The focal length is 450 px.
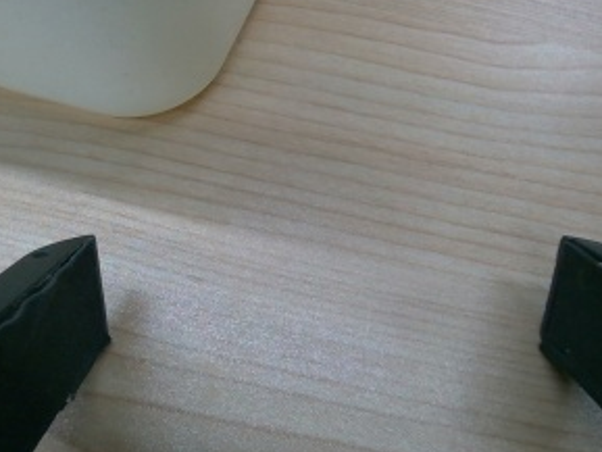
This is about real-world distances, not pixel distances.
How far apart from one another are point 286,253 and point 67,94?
0.234ft

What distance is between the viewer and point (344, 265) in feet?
0.337

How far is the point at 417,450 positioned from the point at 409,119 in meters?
0.080

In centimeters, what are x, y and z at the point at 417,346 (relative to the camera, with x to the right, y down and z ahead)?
(2.4, 2.5, 9.6)

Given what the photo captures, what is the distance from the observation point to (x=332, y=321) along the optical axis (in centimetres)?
9.7

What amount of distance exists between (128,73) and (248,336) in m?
0.067

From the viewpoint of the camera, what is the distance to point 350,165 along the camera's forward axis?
0.377 feet

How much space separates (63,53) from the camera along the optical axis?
10.1cm

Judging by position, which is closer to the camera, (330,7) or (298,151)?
(298,151)

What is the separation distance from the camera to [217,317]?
96 mm

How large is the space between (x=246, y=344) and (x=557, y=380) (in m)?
0.064

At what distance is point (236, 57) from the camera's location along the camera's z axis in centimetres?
13.1

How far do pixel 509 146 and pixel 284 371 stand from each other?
3.20 inches

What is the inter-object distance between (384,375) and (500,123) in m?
0.075

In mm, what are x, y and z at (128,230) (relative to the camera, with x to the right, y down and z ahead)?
(-40, 1, 104)

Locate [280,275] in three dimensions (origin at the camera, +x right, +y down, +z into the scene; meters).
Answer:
(-0.005, 0.011, 0.101)

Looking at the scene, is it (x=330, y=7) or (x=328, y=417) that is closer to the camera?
(x=328, y=417)

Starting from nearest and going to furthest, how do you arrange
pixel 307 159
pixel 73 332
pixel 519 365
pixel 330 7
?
pixel 73 332, pixel 519 365, pixel 307 159, pixel 330 7

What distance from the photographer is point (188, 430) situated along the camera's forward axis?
86 millimetres

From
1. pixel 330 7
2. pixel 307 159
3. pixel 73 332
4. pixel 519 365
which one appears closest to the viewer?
pixel 73 332

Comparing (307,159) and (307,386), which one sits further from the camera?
(307,159)

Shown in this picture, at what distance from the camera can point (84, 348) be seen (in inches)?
2.94

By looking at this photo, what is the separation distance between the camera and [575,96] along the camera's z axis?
0.421 feet
